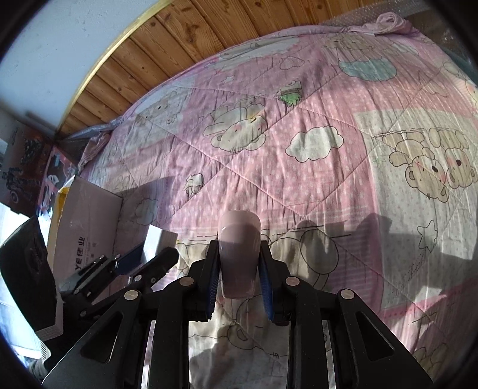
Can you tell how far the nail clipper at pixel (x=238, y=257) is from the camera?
10.0 centimeters

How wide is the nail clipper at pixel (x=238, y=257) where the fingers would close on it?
2.2 centimeters

